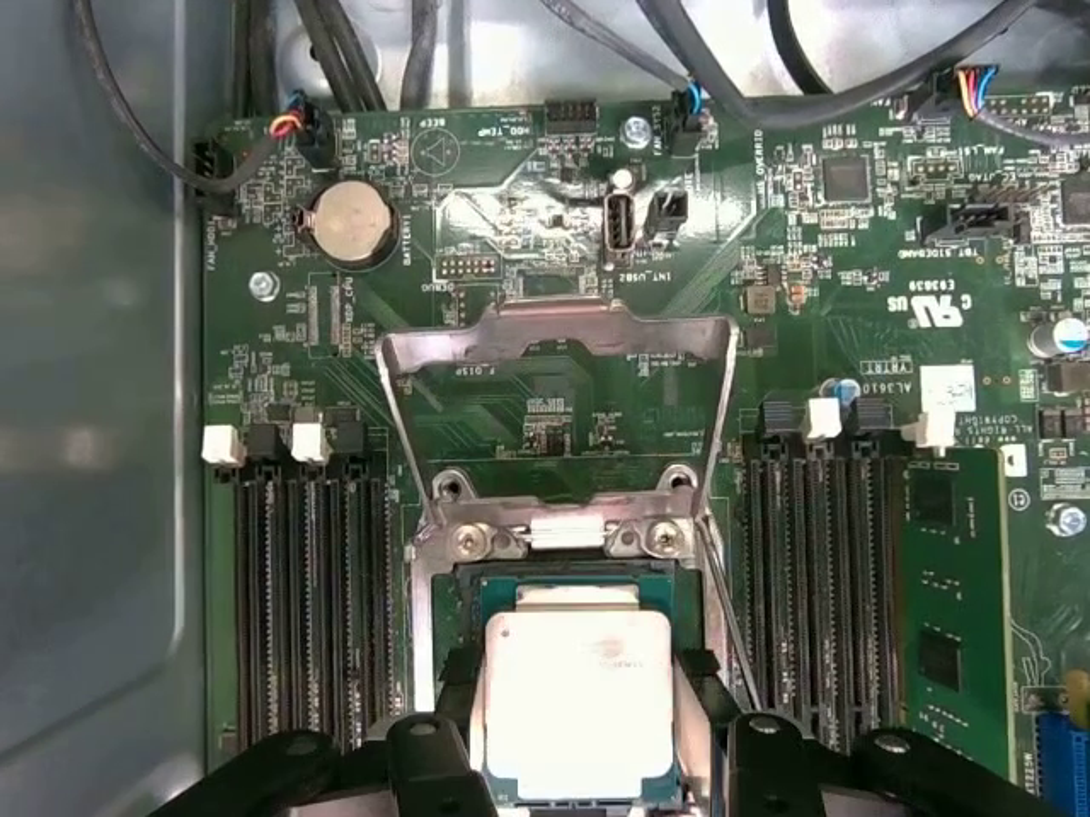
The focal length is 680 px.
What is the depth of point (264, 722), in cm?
16.3
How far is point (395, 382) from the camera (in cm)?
16.7
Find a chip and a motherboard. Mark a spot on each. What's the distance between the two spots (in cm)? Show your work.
Chip: at (845, 177), depth: about 16.7 cm
Motherboard: at (894, 259), depth: about 16.6 cm
Difference in the image plane: about 2.4 cm
Depth difference = 16.7 - 16.6 = 0.1 cm
Distance = sqrt(difference in the image plane^2 + depth difference^2) = sqrt(2.4^2 + 0.1^2) = 2.4 cm
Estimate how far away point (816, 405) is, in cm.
14.6
